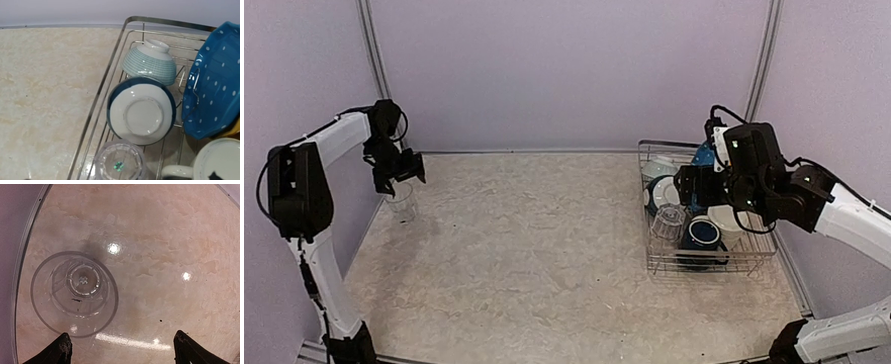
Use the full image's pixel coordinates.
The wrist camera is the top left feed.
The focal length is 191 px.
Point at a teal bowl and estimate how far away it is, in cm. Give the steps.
Pixel: (150, 63)
Endpoints: (126, 53), (176, 66)
Size in the image = √((176 − 126)² + (66 − 53)²) = 52 px
Actual size ≈ 9.6 cm
Distance = focal length × actual size ÷ size in the image = 191 × 9.6 ÷ 52 = 35.3 cm
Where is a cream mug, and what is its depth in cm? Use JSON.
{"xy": [214, 161], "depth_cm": 22.1}
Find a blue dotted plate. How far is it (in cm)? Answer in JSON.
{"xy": [217, 86], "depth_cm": 28.3}
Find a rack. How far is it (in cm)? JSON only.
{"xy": [112, 71], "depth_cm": 44.4}
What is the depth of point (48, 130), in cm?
38.2
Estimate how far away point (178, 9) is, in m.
0.497
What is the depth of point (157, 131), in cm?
26.7
